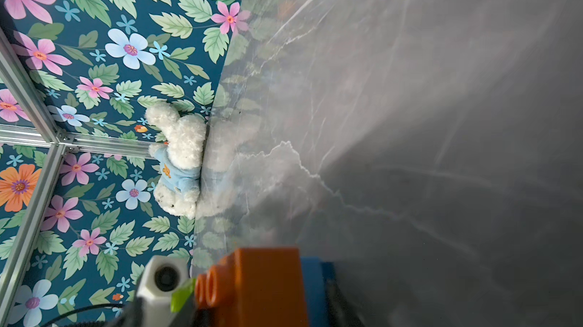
Operator: How far are the fingers' ends from the orange brick @ (258, 311)?
Robot: about 0.031 meters
Operator: Which way is the blue brick @ (318, 299), left or right of the gripper jaws?
Robot: right
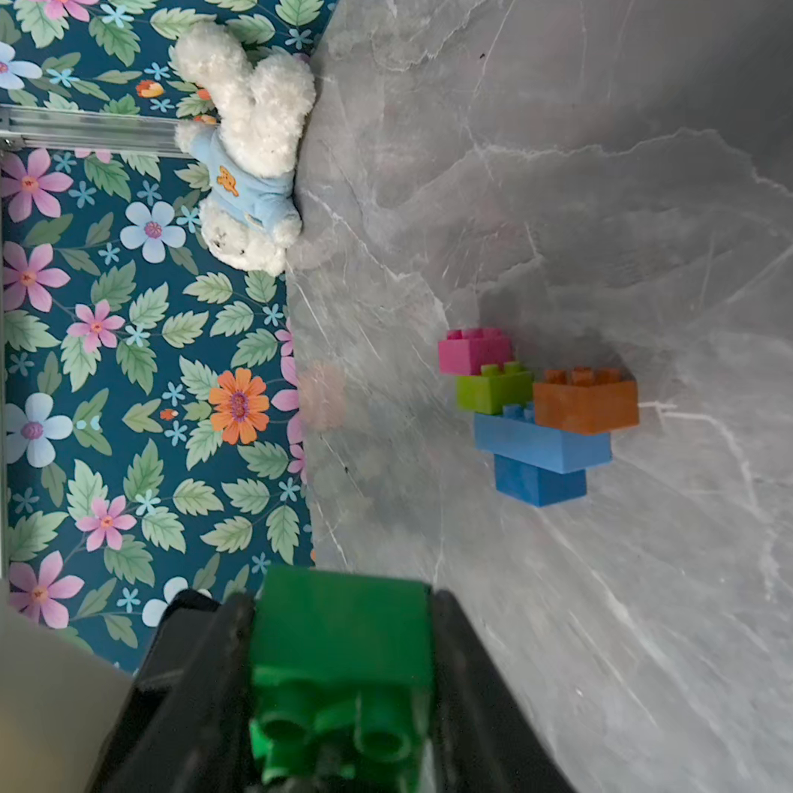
Operator: How far are the fingers' ends from the green lego brick @ (337, 635)?
Robot: about 0.014 meters
